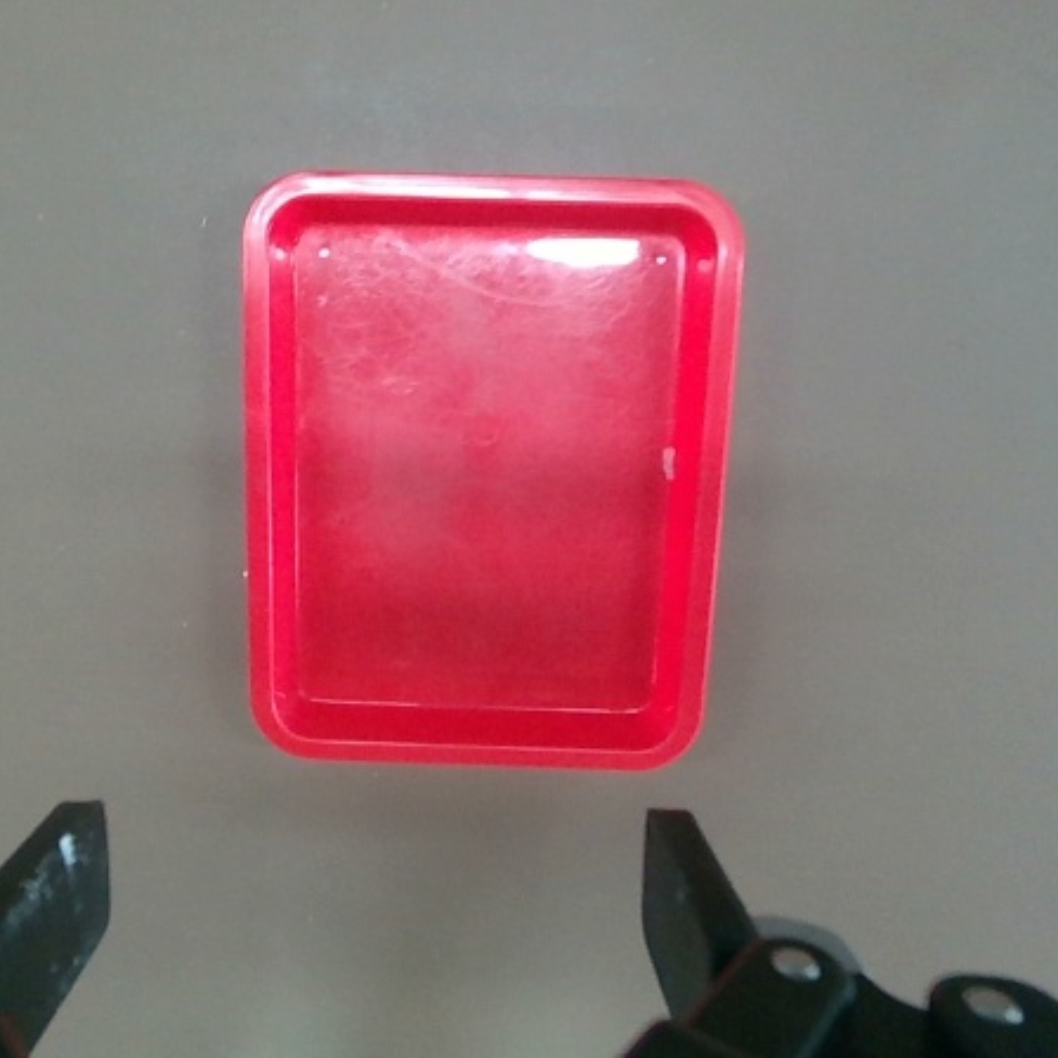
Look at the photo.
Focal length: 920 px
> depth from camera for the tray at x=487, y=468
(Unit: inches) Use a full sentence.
Looking through the camera, the tray at x=487, y=468 is about 21.1 inches away.
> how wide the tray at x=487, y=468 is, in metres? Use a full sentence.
In reality, the tray at x=487, y=468 is 0.267 metres wide.
